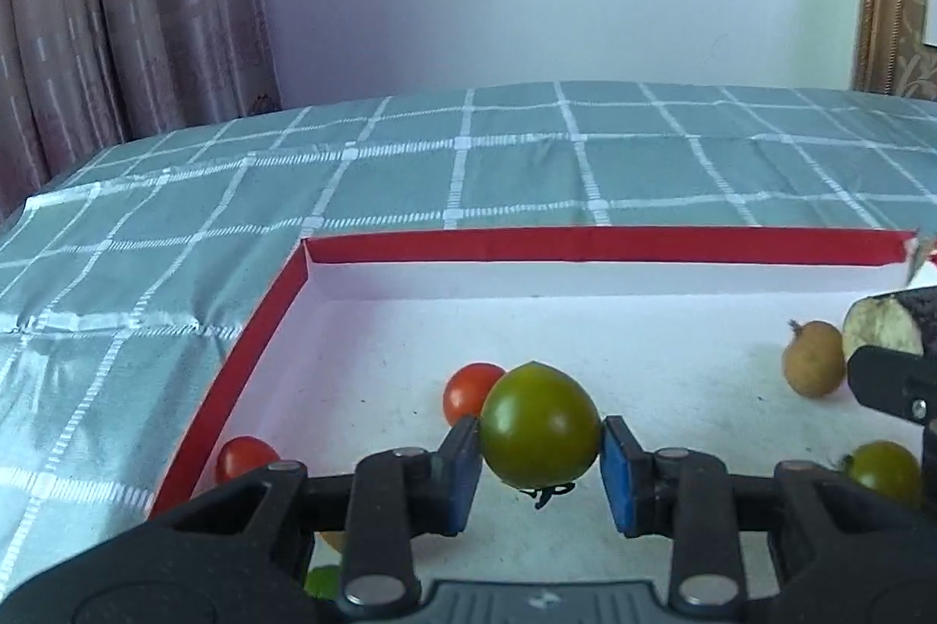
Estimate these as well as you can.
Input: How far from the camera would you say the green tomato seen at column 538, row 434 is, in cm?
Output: 13.7 cm
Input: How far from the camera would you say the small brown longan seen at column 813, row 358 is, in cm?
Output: 20.0 cm
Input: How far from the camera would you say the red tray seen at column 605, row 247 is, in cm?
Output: 25.8 cm
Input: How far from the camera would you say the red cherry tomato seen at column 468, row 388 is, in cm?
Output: 19.2 cm
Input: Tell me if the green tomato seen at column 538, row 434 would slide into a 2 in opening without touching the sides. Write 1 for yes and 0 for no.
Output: 1
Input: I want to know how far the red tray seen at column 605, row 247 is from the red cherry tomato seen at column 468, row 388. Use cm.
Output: 10.1 cm
